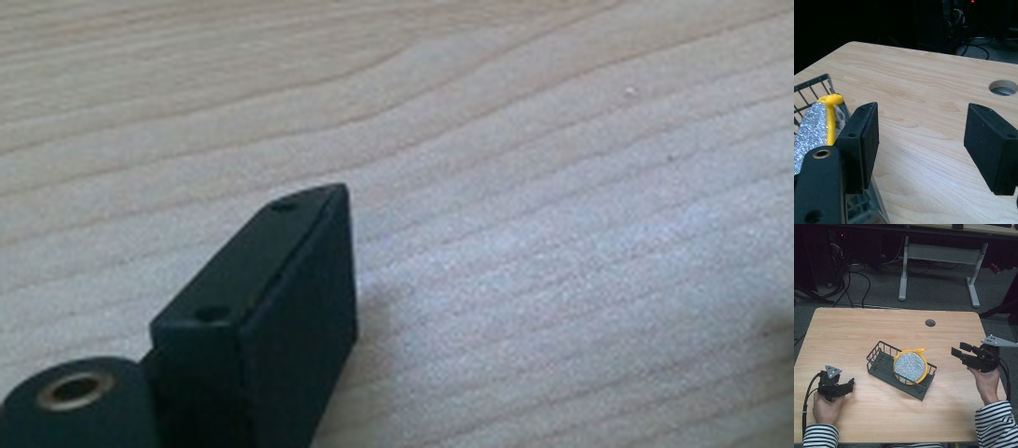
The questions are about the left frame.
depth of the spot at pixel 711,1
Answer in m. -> I'd say 0.135 metres.
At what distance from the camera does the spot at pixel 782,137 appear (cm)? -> Approximately 12.1 centimetres.
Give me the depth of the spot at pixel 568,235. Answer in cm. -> The camera is 11.8 centimetres from the spot at pixel 568,235.
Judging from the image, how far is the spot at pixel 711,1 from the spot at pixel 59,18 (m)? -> About 0.125 metres apart.
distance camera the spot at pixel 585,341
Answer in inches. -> The camera is 4.3 inches from the spot at pixel 585,341.
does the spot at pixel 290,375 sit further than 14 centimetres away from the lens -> no
